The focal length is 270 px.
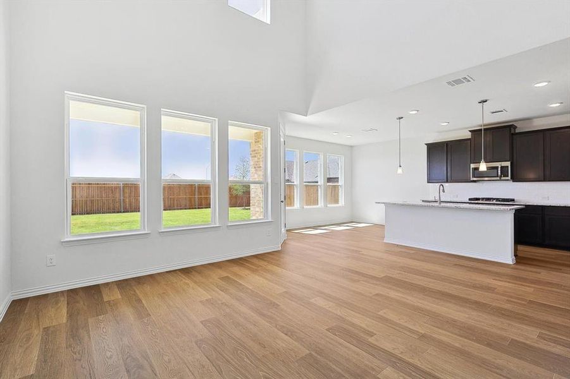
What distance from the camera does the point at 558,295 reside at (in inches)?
119

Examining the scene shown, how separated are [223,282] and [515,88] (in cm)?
518

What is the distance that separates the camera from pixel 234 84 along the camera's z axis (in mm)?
4715

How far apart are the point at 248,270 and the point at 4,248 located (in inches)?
106

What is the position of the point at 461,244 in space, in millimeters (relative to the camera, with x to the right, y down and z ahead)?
(3185, 999, 4918)

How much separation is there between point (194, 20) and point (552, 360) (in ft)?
18.2

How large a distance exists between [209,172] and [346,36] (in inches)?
134

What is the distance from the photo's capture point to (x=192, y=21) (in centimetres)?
422

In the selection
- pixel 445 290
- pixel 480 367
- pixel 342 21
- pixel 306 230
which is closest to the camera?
pixel 480 367

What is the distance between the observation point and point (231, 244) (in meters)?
4.74

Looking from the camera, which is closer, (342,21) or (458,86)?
(458,86)

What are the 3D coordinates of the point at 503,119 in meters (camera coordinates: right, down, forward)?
(4.86, -1.55, 6.05)

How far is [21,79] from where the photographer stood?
9.98ft

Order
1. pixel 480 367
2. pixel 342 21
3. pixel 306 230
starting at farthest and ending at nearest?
1. pixel 306 230
2. pixel 342 21
3. pixel 480 367

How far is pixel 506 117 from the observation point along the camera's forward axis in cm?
583

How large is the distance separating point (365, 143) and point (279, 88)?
16.2 ft

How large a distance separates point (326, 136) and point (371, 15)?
3802 millimetres

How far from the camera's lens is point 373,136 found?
317 inches

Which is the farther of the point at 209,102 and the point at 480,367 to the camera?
the point at 209,102

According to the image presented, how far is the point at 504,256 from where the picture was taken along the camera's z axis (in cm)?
440

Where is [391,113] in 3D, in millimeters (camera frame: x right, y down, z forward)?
(2168, -1555, 5559)

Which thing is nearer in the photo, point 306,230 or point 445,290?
point 445,290

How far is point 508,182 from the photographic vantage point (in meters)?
6.32
